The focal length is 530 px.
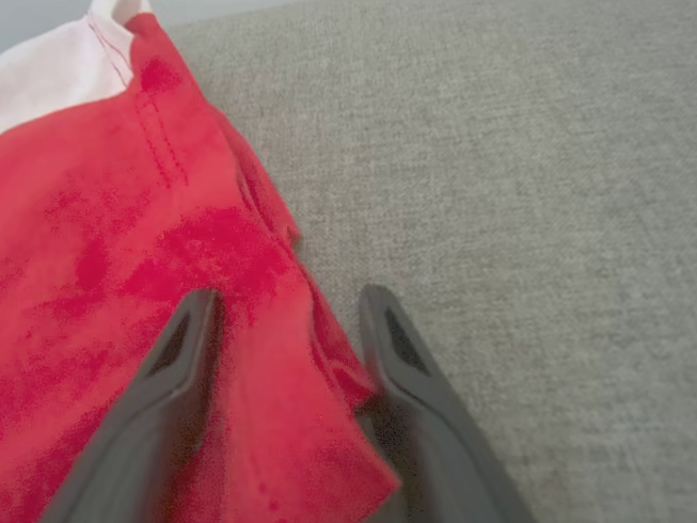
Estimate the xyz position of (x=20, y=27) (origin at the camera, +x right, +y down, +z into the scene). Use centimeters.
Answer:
(-24.4, -17.4, 36.0)

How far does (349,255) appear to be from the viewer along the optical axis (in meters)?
0.104

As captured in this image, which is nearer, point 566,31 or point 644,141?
point 644,141

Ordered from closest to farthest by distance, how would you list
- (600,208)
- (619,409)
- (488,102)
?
(619,409)
(600,208)
(488,102)

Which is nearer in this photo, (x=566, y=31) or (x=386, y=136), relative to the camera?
(x=386, y=136)

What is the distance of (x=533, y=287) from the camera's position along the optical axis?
96 millimetres

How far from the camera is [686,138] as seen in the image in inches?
4.76

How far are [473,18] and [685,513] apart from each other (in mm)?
135

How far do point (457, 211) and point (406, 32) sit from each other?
0.239ft

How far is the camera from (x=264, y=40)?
0.157 metres

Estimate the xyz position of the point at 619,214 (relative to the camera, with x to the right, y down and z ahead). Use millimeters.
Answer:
(53, -9, 107)

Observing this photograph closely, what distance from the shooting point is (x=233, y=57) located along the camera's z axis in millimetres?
154

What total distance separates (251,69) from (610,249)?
0.104 m

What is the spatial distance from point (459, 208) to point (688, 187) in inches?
1.89

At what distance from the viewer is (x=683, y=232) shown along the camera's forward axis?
104mm

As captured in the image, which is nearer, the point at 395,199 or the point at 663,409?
the point at 663,409

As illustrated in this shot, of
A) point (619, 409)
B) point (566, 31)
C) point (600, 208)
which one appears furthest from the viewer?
point (566, 31)

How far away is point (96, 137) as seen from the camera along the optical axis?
142 millimetres

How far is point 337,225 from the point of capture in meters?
0.109

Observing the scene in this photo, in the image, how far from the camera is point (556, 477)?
3.05 inches

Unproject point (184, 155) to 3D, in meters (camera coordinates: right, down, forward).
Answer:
(-0.042, -0.027, 0.128)

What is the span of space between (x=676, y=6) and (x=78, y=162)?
180 mm

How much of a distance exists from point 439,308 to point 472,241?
17 millimetres
